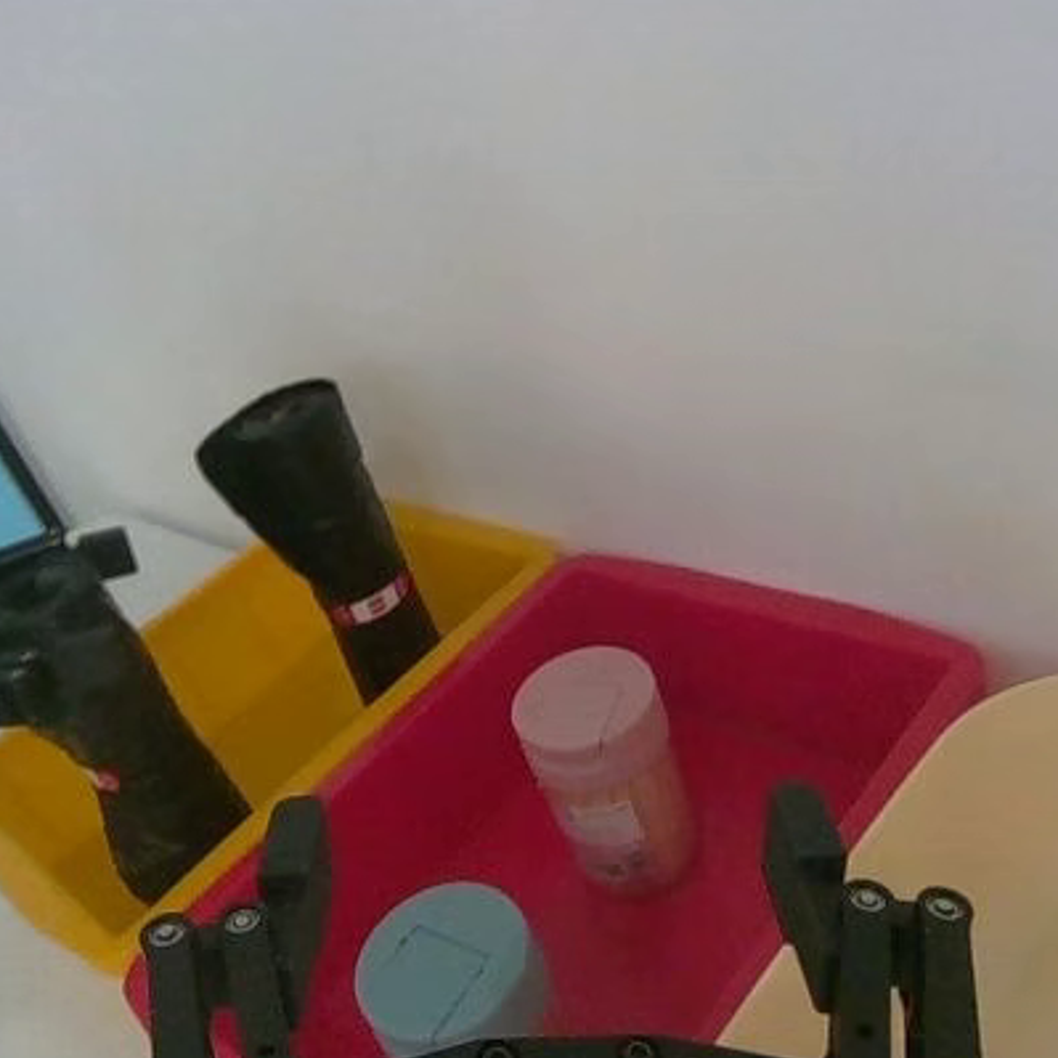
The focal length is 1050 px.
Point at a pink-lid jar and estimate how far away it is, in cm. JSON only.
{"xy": [592, 733], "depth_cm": 33.1}
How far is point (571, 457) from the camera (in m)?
0.423
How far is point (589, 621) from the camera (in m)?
0.442
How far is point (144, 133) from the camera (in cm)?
48.7
